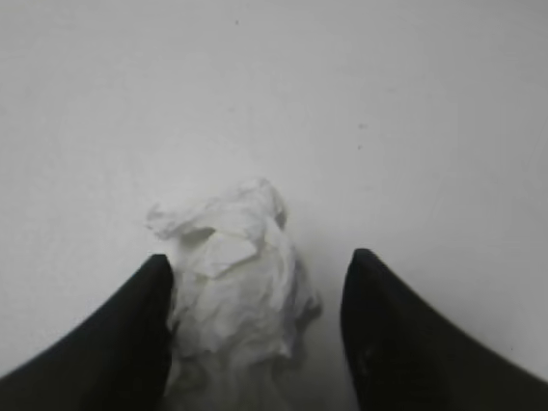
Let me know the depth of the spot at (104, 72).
14 centimeters
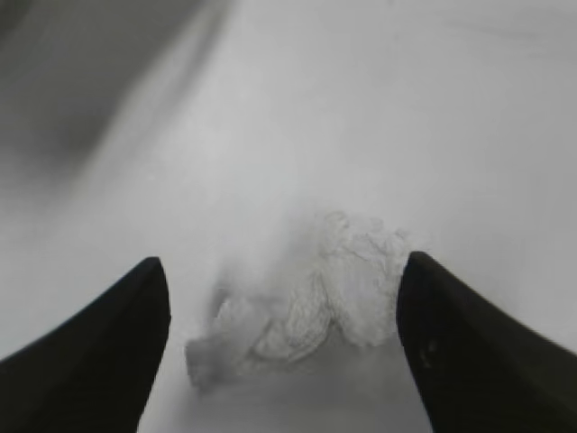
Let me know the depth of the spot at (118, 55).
17 centimeters
